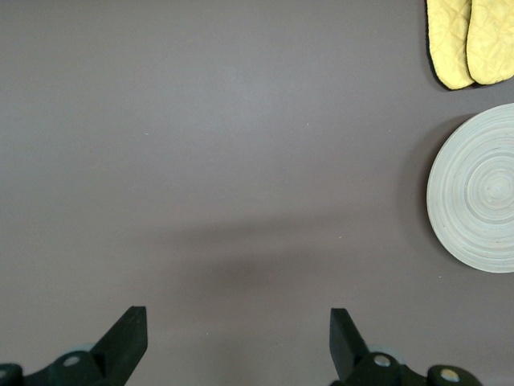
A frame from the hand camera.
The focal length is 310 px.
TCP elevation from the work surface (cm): 39.6
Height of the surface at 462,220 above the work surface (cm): 2.2
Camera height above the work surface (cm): 55.0
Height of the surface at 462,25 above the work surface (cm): 1.9
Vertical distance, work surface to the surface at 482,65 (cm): 3.1
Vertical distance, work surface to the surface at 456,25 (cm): 1.9
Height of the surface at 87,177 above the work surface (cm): 0.0
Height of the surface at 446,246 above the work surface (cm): 2.7
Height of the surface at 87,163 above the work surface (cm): 0.0
